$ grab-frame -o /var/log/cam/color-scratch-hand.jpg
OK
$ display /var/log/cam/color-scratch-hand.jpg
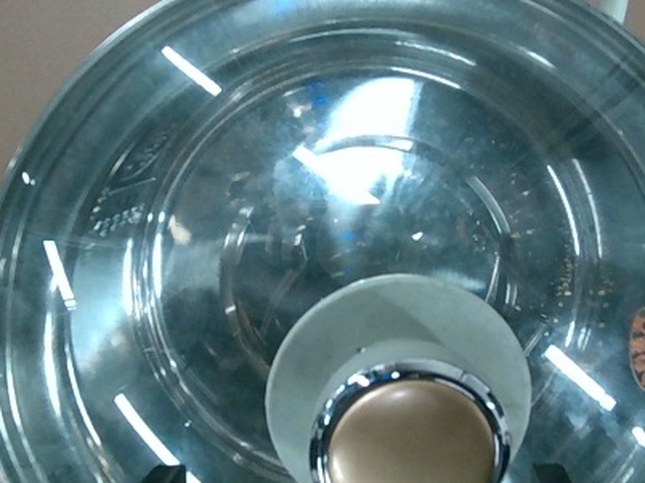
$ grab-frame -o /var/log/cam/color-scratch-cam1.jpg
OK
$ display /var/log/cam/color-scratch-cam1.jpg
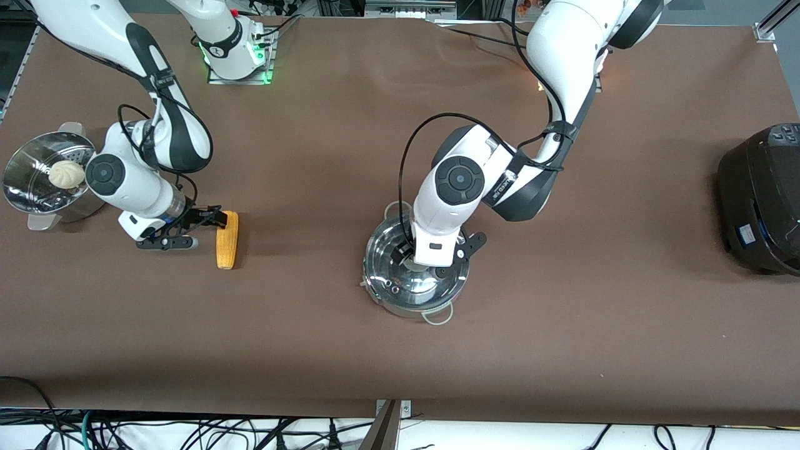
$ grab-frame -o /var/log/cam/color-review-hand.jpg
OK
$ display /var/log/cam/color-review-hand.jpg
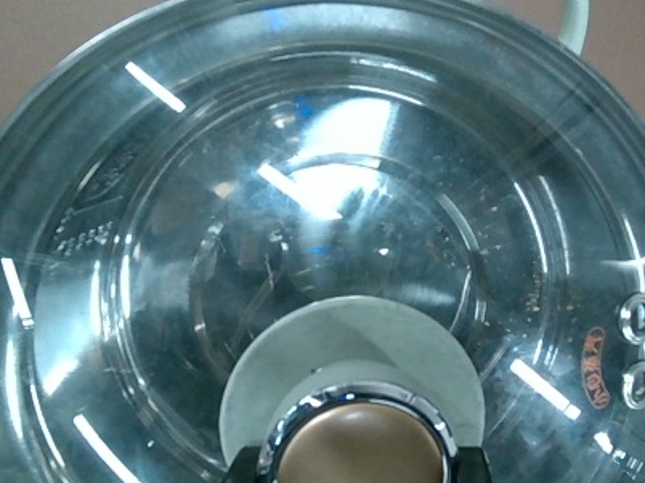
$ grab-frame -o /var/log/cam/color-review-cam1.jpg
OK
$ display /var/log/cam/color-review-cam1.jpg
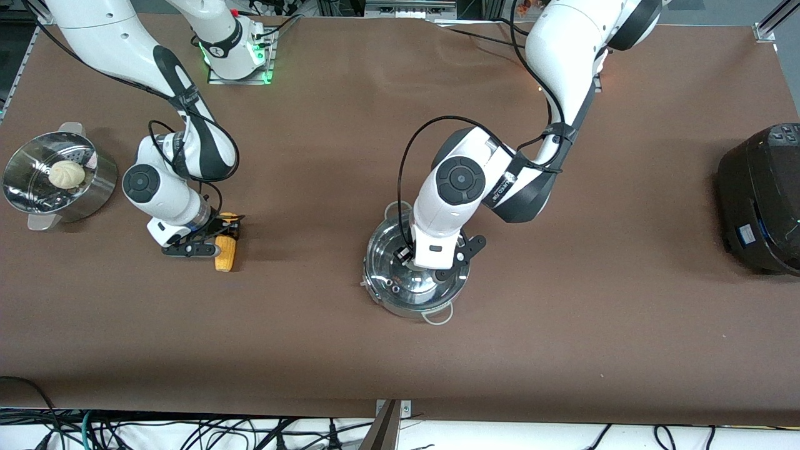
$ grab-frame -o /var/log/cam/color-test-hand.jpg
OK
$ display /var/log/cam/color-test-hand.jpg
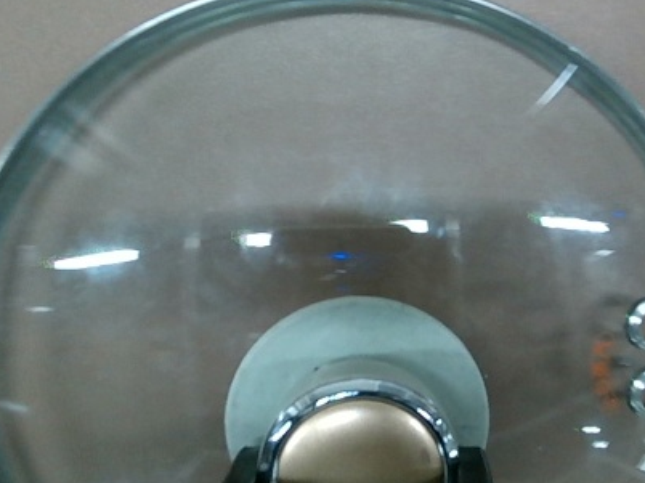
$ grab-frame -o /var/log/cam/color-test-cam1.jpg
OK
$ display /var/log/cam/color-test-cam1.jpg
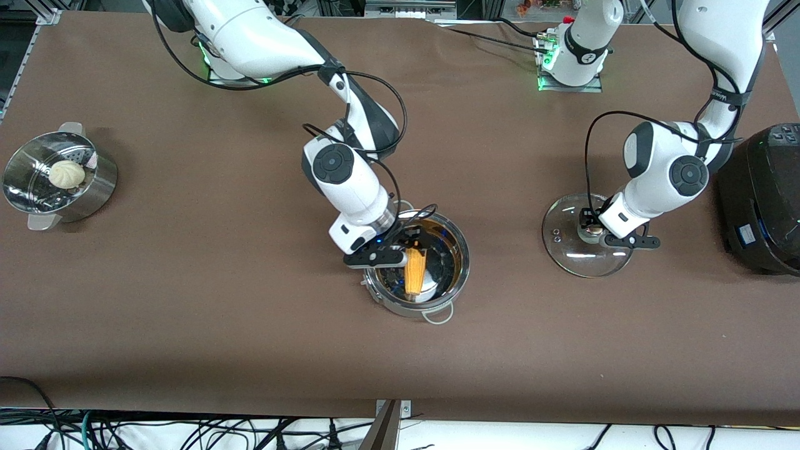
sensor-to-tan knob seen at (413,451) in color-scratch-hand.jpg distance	5in
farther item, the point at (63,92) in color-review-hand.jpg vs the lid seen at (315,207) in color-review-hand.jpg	The lid seen at (315,207) in color-review-hand.jpg
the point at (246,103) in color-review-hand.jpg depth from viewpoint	8in
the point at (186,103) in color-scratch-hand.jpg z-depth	8in
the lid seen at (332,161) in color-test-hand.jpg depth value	8in
